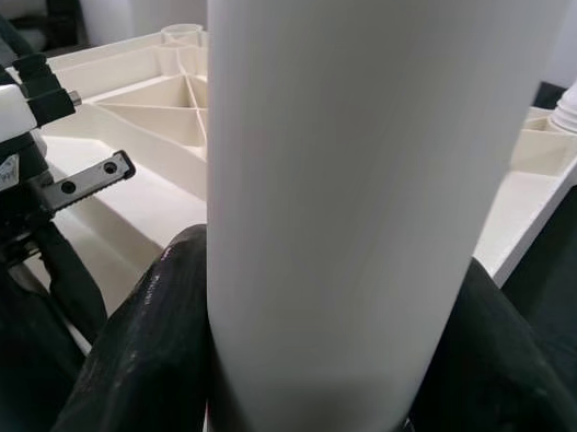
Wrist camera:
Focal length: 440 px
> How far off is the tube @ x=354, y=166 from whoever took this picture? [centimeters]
5.3 cm
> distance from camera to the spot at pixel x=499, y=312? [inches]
2.5 in
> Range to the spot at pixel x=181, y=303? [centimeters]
6.1 cm
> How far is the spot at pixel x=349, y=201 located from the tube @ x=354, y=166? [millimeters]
4 mm
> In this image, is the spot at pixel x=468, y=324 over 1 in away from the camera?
yes
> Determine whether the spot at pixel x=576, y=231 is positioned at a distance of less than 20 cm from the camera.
no
